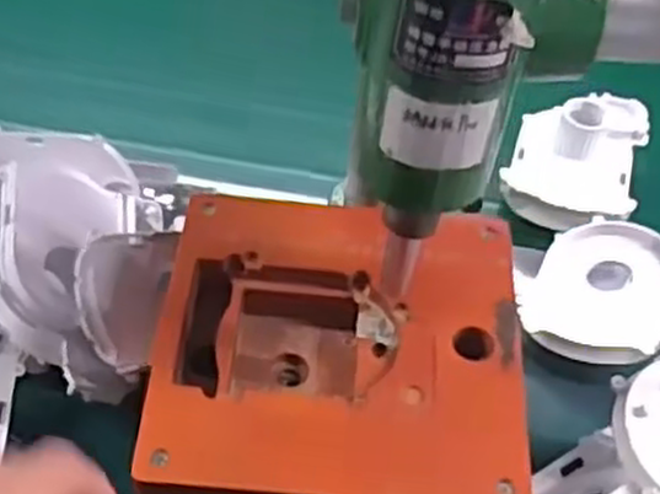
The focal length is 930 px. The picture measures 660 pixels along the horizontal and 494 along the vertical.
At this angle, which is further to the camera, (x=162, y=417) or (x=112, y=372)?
(x=112, y=372)

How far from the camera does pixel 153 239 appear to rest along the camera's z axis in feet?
1.461

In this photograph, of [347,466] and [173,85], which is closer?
[347,466]

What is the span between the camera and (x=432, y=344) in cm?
39.0

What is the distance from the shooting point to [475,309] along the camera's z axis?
15.78 inches

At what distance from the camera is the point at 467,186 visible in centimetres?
29.9

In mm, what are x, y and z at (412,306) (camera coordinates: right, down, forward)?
(35, 26, 403)

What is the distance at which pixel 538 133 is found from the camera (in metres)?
0.549

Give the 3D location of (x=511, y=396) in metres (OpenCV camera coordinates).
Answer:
(0.073, 0.060, 0.375)

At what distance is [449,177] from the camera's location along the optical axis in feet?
0.965

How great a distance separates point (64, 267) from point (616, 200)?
29.4 centimetres

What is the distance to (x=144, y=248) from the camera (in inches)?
17.43

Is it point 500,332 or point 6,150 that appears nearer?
point 500,332

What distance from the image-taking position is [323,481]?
35.8 cm

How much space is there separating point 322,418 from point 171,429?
0.195 ft

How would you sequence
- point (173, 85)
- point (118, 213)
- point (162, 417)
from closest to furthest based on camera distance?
point (162, 417)
point (118, 213)
point (173, 85)

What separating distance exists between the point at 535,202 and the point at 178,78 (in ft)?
5.348

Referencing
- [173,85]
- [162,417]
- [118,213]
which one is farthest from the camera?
[173,85]

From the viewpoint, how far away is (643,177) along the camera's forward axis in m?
1.361

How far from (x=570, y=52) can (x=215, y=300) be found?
7.82 inches

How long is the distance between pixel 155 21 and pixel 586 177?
1598 millimetres

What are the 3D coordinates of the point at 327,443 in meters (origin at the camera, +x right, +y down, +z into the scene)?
(-0.001, 0.077, 0.363)

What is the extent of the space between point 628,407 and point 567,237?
0.144 metres
